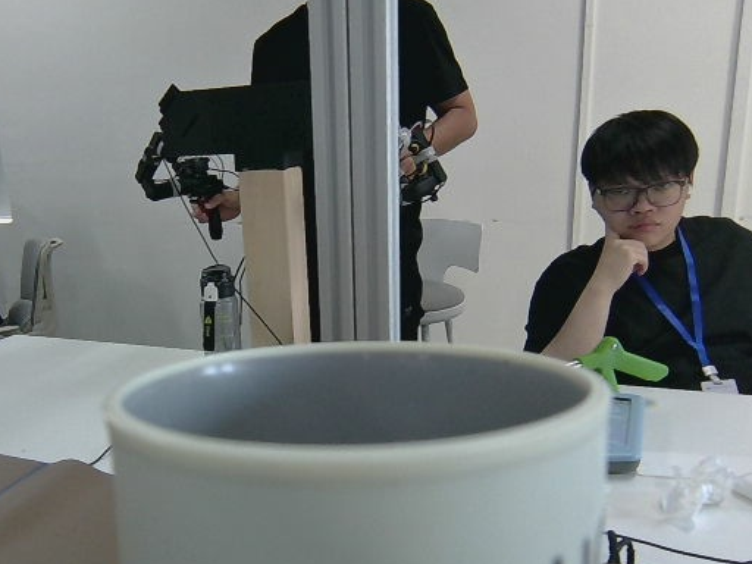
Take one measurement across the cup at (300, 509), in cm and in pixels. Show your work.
Physical span ≈ 7.5 cm
Endpoints: (116, 509), (602, 509)
Span in the image = 602 - 116 = 486 px
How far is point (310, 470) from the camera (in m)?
0.09
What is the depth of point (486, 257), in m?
2.43
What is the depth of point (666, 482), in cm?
86.2
